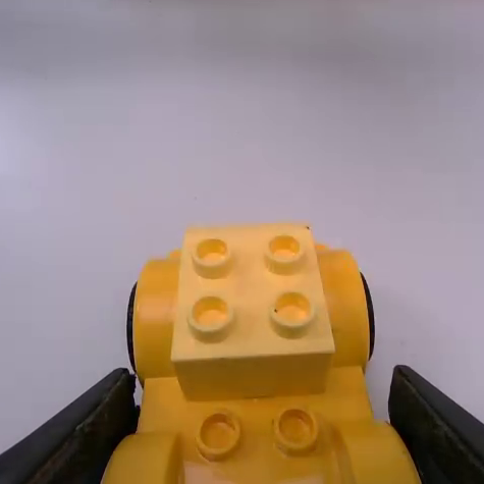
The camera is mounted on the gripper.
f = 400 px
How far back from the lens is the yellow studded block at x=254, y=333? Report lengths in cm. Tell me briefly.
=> The range from the camera to the yellow studded block at x=254, y=333 is 7.7 cm.
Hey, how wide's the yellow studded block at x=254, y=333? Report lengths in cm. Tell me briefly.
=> The width of the yellow studded block at x=254, y=333 is 3.1 cm.
